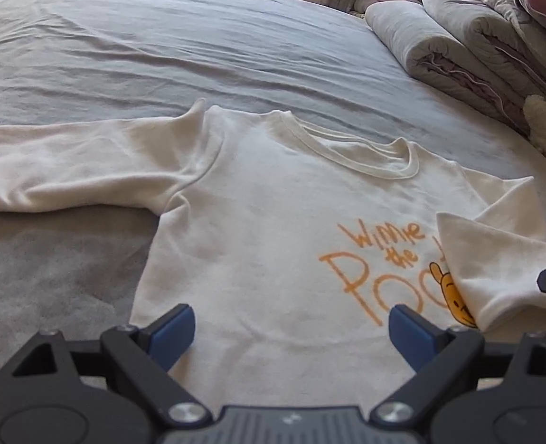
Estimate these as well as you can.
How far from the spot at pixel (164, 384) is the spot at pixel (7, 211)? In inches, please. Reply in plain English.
The distance of the spot at pixel (7, 211) from the spot at pixel (164, 384) is about 6.7 in.
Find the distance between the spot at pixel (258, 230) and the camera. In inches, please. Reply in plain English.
The distance from the camera to the spot at pixel (258, 230) is 8.5 in.
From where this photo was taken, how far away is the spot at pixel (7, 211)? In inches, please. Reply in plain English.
The camera sees the spot at pixel (7, 211) at a depth of 6.6 in.
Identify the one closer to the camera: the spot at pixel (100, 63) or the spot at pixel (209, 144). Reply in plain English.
Comparing the spot at pixel (100, 63) and the spot at pixel (209, 144), the smaller distance from the camera belongs to the spot at pixel (209, 144).
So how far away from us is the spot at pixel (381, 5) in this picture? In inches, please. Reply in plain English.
The distance between the lens and the spot at pixel (381, 5) is 37.5 in.
